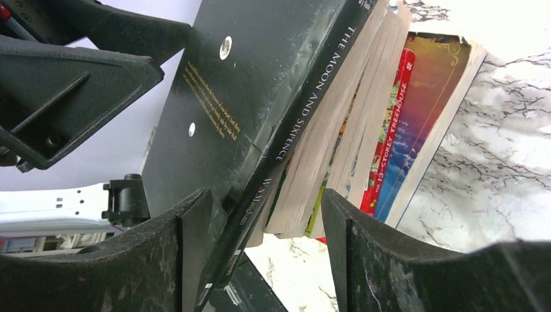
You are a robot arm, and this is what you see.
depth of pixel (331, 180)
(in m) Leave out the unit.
0.241

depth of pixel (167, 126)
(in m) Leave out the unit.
0.239

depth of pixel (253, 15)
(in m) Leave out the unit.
0.159

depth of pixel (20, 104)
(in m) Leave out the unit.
0.152

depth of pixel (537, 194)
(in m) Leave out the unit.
0.211

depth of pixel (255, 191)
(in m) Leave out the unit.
0.146

